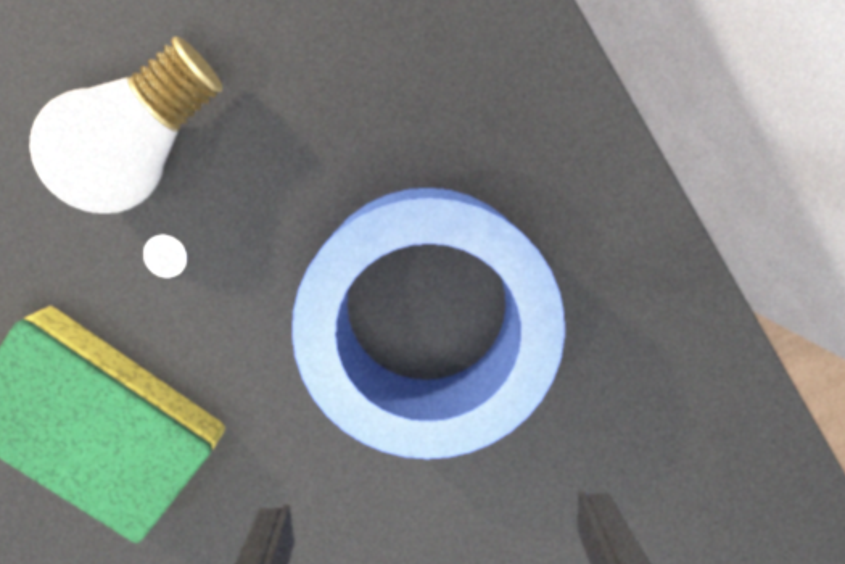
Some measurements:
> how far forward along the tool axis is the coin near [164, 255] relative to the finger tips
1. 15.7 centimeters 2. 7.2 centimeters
1. 15.7 centimeters
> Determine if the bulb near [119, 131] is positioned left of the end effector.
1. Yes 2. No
1. Yes
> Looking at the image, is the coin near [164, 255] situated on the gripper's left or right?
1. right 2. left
2. left
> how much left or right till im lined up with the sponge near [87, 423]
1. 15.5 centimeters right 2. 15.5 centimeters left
2. 15.5 centimeters left
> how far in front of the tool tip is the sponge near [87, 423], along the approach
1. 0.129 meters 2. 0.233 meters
1. 0.129 meters
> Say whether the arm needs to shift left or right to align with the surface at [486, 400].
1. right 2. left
1. right
